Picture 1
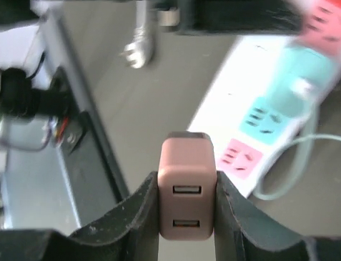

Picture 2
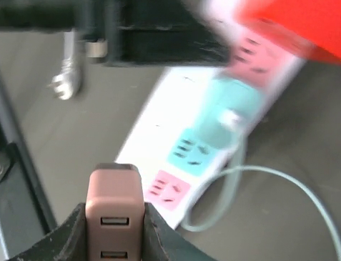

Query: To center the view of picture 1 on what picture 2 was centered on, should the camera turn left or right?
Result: right
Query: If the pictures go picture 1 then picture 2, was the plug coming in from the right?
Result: yes
